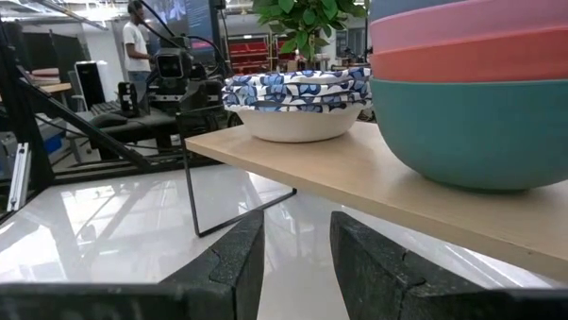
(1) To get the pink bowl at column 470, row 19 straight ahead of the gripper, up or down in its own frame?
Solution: To aim directly at the pink bowl at column 470, row 19, the end effector must shift, in its own frame, up.
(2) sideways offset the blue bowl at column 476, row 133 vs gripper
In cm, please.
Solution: About 9.6 cm to the right, I think.
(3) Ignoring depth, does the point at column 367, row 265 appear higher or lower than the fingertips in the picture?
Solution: In the picture, the point at column 367, row 265 appears lower than the fingertips.
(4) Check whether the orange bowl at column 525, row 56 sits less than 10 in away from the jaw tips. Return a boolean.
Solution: true
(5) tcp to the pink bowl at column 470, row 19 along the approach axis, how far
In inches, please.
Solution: 2.1 in forward.
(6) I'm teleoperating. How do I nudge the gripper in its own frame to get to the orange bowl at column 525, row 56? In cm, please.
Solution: The gripper should go 9.9 cm to the right, 5.7 cm up and 4.3 cm forward.
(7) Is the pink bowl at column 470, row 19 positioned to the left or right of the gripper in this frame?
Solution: That's right.
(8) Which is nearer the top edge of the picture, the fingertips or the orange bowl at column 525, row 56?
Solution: The orange bowl at column 525, row 56 is closer to the top edge than the fingertips.
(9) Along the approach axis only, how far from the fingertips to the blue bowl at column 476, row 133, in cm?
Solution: The blue bowl at column 476, row 133 is 5.8 cm ahead.
